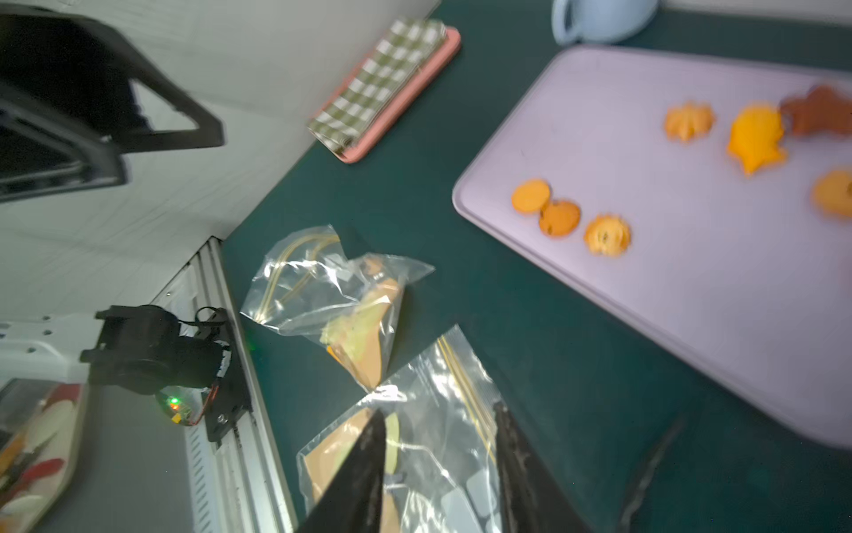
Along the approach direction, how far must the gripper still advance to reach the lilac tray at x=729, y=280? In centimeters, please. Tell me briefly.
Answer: The lilac tray is 15.3 cm ahead.
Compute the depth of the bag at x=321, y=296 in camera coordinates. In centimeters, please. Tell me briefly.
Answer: It's about 37.9 cm away.
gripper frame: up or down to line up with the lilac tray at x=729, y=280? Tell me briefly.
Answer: Shift down.
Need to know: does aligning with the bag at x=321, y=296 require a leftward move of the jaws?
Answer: yes
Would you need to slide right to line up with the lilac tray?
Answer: yes
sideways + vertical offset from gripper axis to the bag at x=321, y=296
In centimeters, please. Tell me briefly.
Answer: Move 15.0 cm to the left and 12.0 cm down.
